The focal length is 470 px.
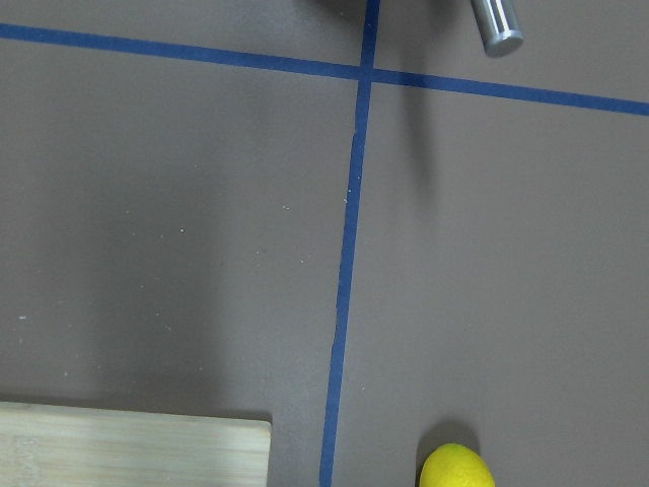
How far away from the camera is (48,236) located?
0.34 meters

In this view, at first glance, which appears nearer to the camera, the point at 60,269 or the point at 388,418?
the point at 60,269

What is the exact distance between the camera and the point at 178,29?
33.8 centimetres

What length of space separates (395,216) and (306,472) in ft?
0.68

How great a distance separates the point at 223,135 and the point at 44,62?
5.31 inches

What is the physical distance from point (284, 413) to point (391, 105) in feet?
0.81

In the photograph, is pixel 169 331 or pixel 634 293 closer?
pixel 169 331

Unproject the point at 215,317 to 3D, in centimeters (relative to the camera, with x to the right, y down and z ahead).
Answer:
(-8.2, 5.6, 35.1)

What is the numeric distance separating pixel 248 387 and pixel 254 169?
163 millimetres

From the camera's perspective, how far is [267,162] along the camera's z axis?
34.8 cm

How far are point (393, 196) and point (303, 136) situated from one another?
0.08 m

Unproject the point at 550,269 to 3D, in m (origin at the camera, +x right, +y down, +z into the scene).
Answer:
(0.176, 0.022, 0.369)

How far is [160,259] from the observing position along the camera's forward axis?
0.35 meters

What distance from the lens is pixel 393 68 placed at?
35.1 cm

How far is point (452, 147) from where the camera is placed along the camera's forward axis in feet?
1.17

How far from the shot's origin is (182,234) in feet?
1.13

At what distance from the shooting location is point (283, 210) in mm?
350

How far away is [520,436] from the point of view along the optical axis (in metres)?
0.37

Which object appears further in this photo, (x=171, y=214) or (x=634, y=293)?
(x=634, y=293)

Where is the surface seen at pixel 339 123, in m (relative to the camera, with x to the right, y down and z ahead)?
(0.010, -0.089, 0.350)

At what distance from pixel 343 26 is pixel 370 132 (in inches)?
3.14
